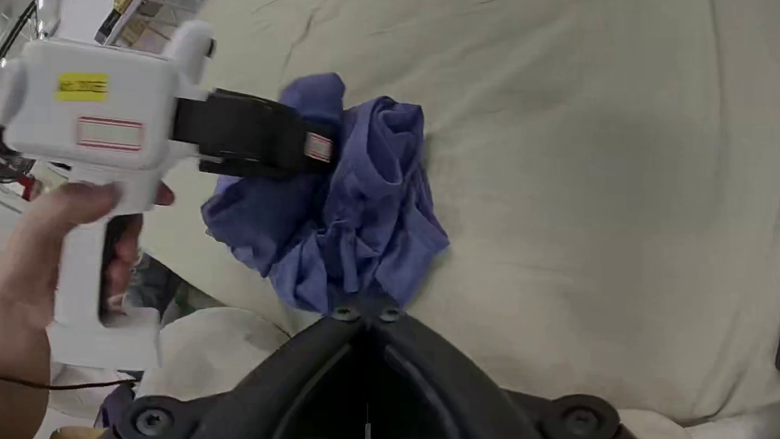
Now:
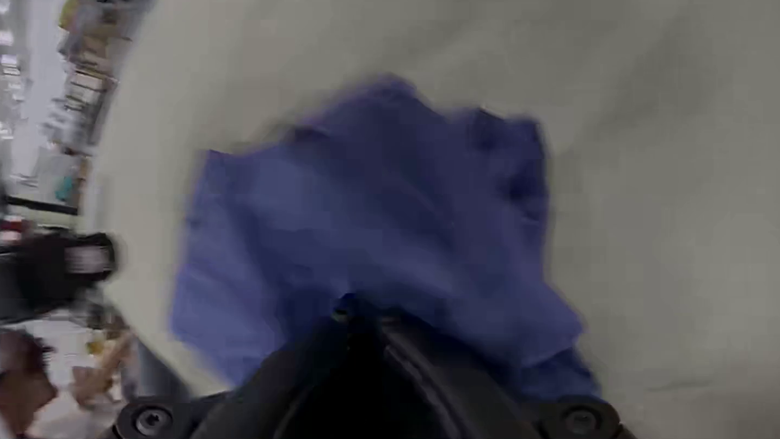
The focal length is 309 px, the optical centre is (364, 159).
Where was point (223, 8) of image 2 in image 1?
[275, 30]
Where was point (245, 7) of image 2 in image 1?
[292, 34]
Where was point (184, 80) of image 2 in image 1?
[237, 76]
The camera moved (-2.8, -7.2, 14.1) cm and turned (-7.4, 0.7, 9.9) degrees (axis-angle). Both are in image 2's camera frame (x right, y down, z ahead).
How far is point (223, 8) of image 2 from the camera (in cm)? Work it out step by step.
Same point in image 1: (275, 30)
Lens distortion: too large to triangulate
Depth ≈ 36.9 cm
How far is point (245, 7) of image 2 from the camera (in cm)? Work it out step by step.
Same point in image 1: (292, 34)
Lens distortion: too large to triangulate
Depth ≈ 32.7 cm
